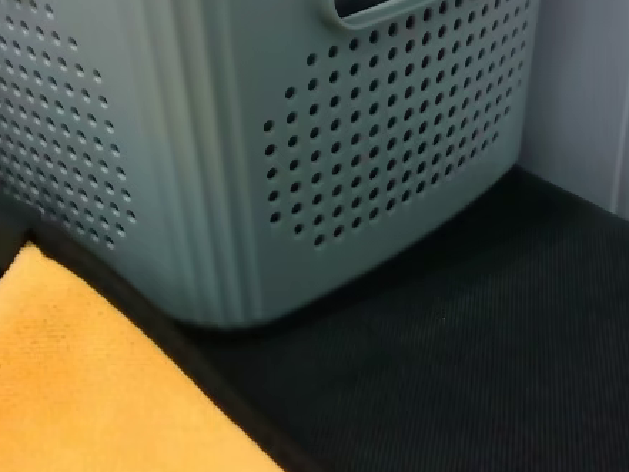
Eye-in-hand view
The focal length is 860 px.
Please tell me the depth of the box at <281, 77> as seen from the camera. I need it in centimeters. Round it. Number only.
32
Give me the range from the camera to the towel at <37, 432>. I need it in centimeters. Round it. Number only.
32
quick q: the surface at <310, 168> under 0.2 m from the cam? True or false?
False.
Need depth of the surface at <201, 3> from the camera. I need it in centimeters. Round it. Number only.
29
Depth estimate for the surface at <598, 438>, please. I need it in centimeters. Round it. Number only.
33
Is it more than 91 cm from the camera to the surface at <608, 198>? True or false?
False.
